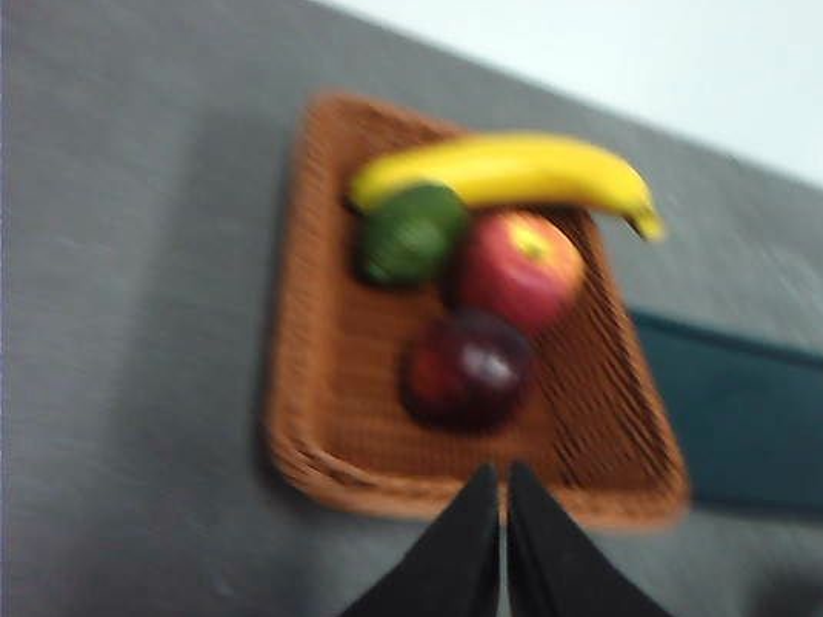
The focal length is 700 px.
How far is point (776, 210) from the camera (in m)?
0.798
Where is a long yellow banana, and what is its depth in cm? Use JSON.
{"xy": [489, 168], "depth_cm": 44.0}
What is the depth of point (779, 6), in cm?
74.2
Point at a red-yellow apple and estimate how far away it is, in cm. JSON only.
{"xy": [520, 276], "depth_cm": 37.5}
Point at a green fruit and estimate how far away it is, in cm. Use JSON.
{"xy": [416, 230], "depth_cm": 38.2}
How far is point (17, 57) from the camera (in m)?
0.425
